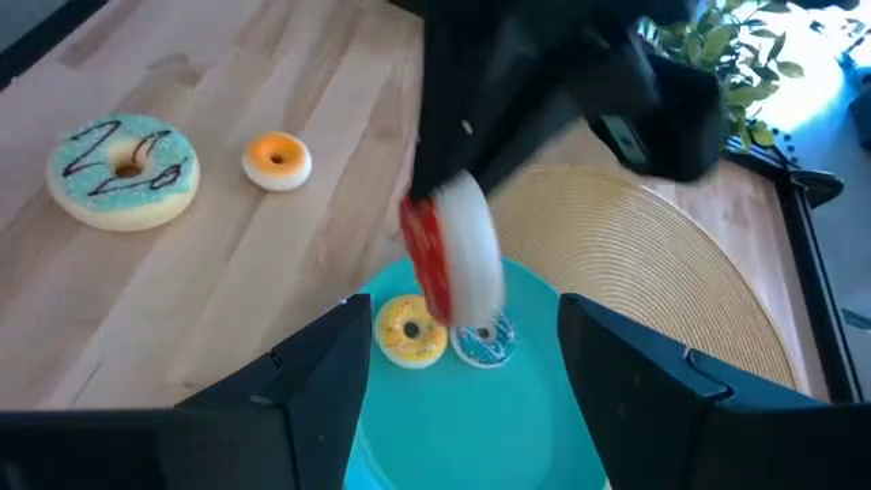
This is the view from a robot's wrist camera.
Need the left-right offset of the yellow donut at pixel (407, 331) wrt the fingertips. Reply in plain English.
The arm's lateral step to align the jaws with the yellow donut at pixel (407, 331) is 2.8 centimetres left.

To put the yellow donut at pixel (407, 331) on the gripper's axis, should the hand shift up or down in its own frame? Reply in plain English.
In the gripper frame, the vertical direction toward the yellow donut at pixel (407, 331) is down.

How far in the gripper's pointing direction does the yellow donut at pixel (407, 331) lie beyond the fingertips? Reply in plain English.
Counting only the direction the gripper points, the yellow donut at pixel (407, 331) is ahead of the jaw tips by 15.8 centimetres.

